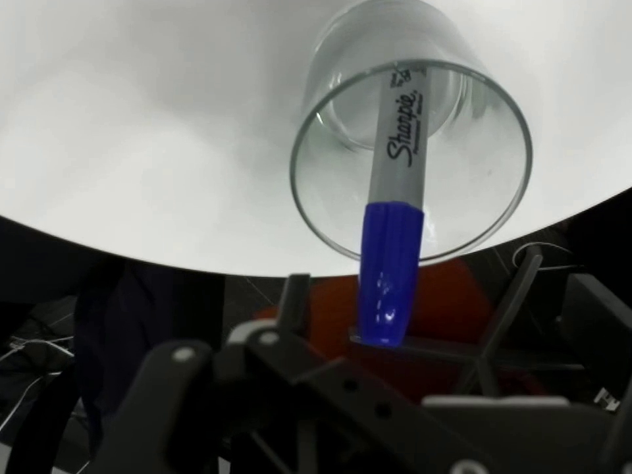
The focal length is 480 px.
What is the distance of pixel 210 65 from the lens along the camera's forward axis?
0.766ft

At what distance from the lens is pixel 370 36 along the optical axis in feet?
0.598

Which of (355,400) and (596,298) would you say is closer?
(355,400)

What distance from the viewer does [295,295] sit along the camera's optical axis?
13.9 centimetres

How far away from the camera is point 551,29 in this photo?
0.218 m

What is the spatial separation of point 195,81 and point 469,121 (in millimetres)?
132

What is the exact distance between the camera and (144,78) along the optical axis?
0.783 feet

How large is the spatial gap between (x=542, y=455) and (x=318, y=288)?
135.1 centimetres

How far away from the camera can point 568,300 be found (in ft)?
0.496

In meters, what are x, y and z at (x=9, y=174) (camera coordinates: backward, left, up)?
(-0.274, 0.166, 0.034)

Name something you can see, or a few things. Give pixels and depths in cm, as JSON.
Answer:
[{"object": "Sharpie marker", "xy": [395, 204], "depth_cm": 17.5}]

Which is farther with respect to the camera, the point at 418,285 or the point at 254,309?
the point at 254,309

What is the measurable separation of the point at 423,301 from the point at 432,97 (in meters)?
1.191

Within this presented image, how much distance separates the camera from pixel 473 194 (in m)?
0.192

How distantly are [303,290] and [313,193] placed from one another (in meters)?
0.056

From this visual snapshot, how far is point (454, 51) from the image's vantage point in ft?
0.518

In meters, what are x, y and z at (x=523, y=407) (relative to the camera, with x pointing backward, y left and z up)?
(-0.093, -0.041, -0.034)

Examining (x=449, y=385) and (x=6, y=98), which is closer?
(x=6, y=98)
